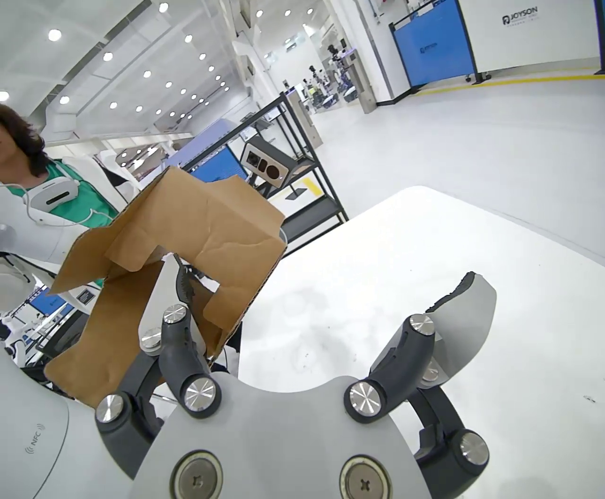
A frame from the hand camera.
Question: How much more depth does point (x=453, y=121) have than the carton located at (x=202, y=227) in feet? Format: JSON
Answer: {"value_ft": 6.6}

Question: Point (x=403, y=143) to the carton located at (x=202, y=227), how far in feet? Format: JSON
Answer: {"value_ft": 9.3}

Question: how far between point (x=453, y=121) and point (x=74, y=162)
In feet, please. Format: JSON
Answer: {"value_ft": 9.5}

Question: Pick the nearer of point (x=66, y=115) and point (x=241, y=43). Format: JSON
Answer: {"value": "point (x=66, y=115)"}

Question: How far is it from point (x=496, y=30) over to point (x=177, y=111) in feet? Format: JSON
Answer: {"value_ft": 18.0}

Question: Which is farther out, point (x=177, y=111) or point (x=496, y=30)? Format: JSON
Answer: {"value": "point (x=177, y=111)"}

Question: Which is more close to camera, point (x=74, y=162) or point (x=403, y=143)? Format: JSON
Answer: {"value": "point (x=74, y=162)"}

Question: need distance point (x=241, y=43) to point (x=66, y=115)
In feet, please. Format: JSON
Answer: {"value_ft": 11.2}

